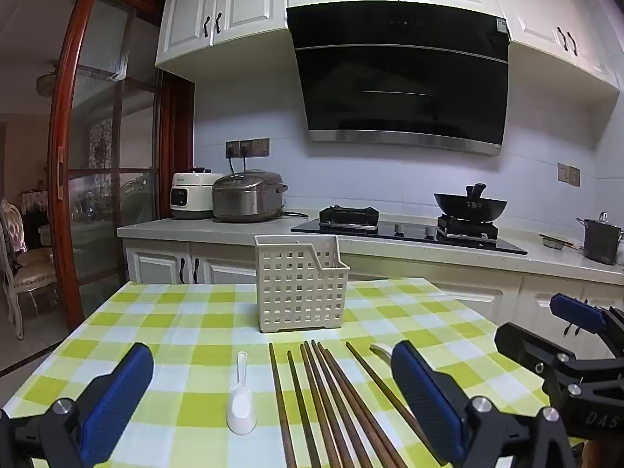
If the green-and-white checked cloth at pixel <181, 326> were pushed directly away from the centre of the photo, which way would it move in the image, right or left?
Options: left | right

left

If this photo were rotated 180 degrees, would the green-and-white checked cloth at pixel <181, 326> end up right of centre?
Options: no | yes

yes

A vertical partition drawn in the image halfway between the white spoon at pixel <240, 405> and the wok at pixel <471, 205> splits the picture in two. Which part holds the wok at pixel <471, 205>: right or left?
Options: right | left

right

